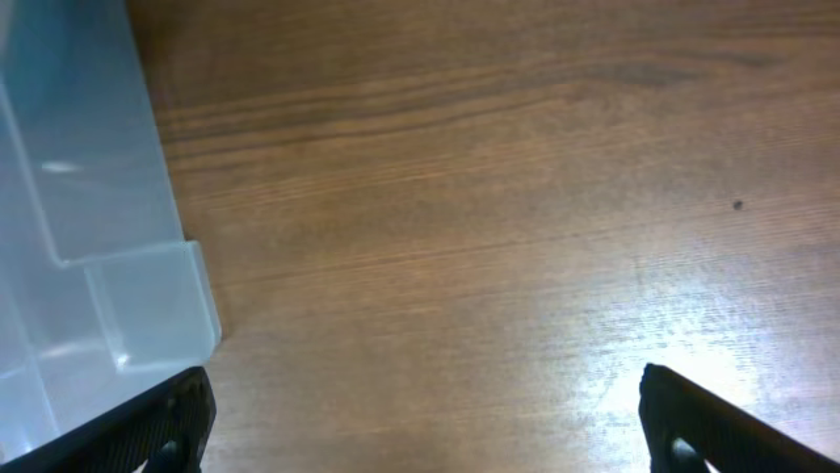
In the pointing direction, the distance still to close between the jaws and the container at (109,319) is 145 millimeters.
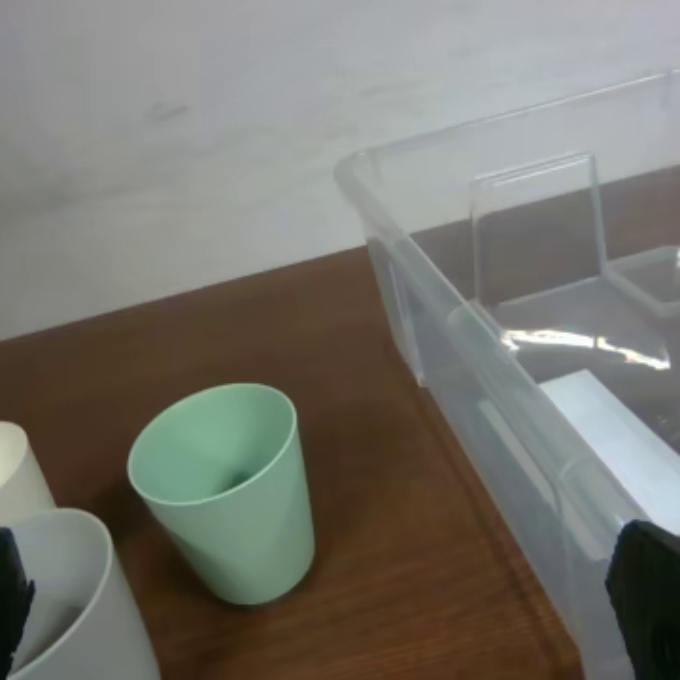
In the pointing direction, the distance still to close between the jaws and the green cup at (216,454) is 187 millimeters.
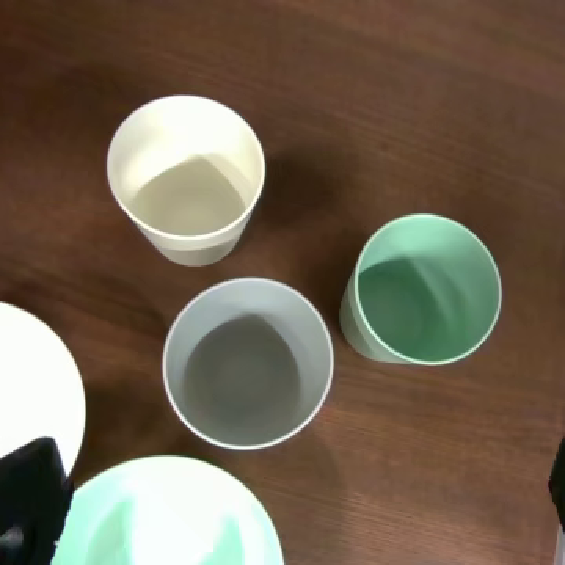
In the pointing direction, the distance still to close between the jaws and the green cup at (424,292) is 220 millimeters.
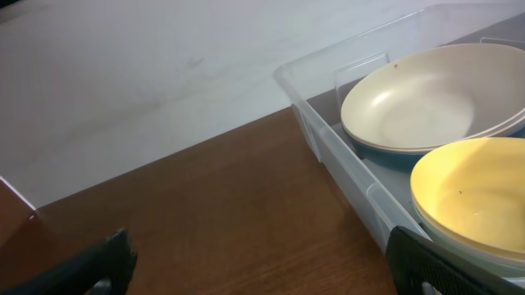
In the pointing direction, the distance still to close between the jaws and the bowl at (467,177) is 140 millimeters.
